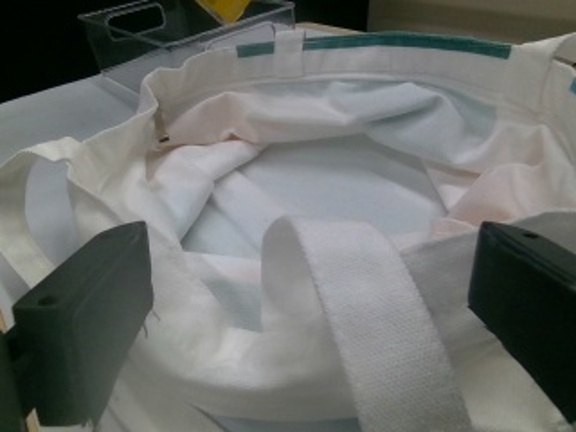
the spot at pixel (364, 402) range from camera (metres): 0.083
farther target (the strap seen at (380, 332), the spot at pixel (27, 342)): strap seen at (380, 332)
measured depth of the spot at pixel (134, 56) (metres): 0.413
real distance the strap seen at (380, 332) to the spot at pixel (364, 402) (metres): 0.015
